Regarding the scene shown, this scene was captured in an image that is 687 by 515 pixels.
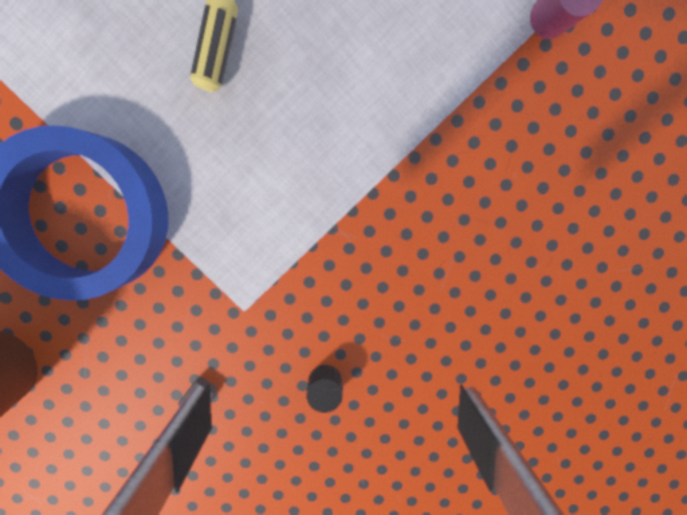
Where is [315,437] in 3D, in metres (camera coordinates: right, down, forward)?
(-0.020, 0.133, 0.282)

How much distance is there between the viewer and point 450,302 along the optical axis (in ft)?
0.88

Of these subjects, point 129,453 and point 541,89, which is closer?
point 541,89

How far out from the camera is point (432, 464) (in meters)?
0.29

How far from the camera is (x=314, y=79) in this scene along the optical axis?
24.3 centimetres

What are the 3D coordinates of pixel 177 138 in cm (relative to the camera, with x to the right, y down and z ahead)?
(-10.7, -7.6, 24.6)

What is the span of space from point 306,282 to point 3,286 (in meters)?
0.20

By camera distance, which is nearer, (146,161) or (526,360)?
(146,161)

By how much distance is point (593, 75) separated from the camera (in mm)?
249

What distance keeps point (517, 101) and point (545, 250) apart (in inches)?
4.00

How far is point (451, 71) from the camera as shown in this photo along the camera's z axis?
24.5 cm

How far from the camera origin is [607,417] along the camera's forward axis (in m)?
0.29

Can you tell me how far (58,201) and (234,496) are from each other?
0.24m

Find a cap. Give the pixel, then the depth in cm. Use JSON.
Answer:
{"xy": [325, 389], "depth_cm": 25.3}

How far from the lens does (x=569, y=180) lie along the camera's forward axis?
0.26 m

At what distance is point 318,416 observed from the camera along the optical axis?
280mm

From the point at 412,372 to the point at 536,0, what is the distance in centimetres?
25.7
